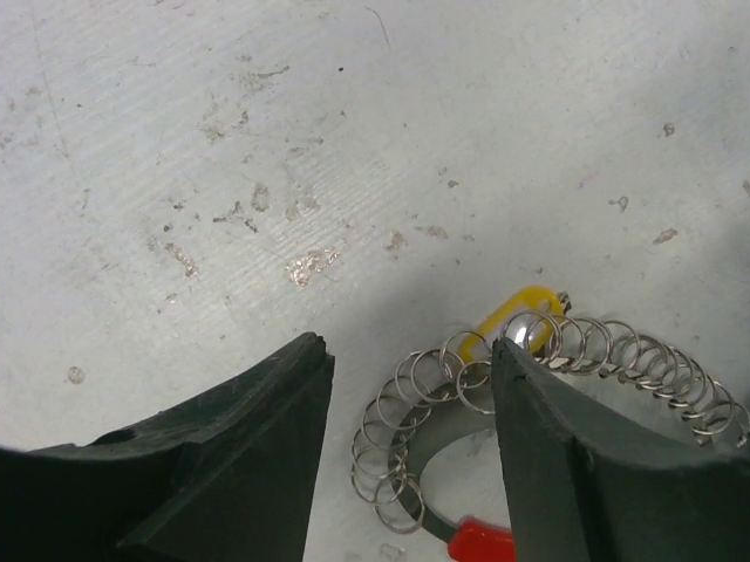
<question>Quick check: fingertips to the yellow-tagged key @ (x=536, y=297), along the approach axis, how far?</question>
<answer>~0.05 m</answer>
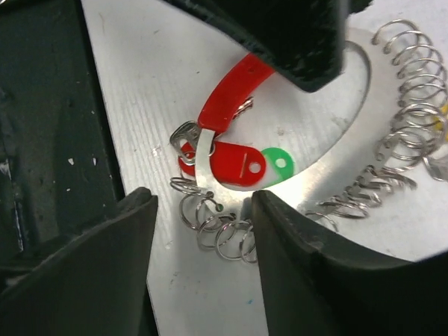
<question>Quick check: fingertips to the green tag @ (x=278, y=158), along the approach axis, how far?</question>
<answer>~0.03 m</answer>
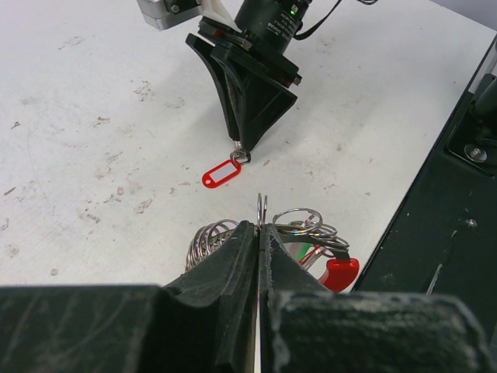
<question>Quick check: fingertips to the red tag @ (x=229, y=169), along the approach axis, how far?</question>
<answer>~0.19 m</answer>
